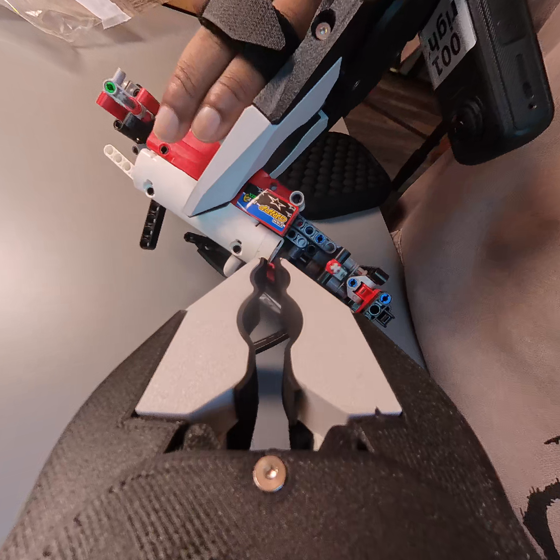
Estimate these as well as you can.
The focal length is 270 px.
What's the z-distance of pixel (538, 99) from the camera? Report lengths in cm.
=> 12.8 cm
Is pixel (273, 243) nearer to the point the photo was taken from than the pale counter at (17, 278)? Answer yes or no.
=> Yes
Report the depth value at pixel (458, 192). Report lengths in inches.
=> 10.4 in
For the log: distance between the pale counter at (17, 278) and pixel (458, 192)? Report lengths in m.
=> 0.365 m
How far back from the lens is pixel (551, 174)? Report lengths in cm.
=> 19.3 cm
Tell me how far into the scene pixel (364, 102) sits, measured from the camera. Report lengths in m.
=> 2.225 m
